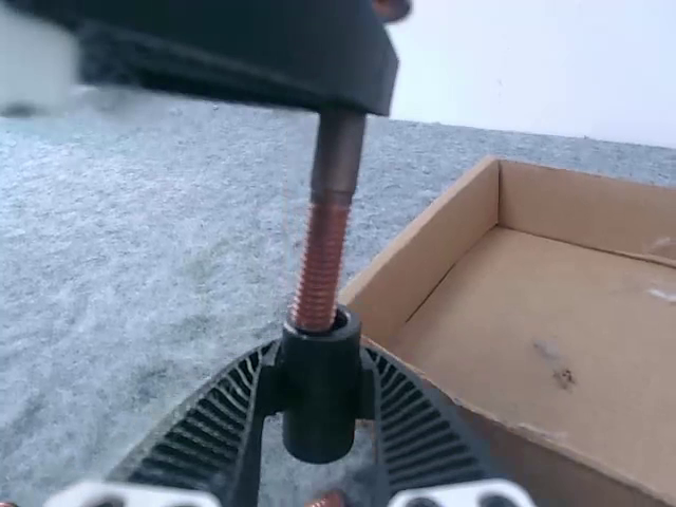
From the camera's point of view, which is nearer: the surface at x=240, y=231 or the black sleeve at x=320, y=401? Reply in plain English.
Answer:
In this photo, of the surface at x=240, y=231 and the black sleeve at x=320, y=401, the one closer to the camera is the black sleeve at x=320, y=401.
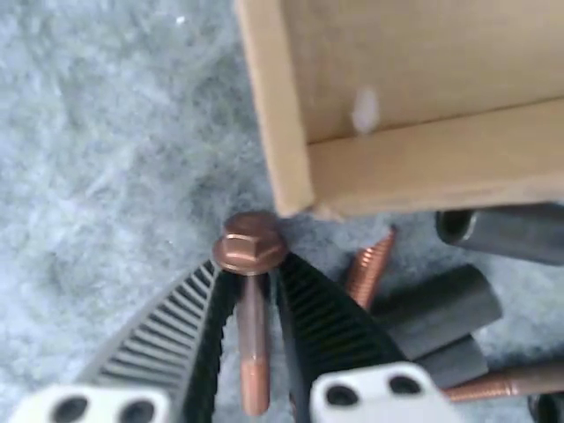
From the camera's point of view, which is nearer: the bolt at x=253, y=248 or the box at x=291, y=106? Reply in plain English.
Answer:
In this photo, of the bolt at x=253, y=248 and the box at x=291, y=106, the one closer to the camera is the box.
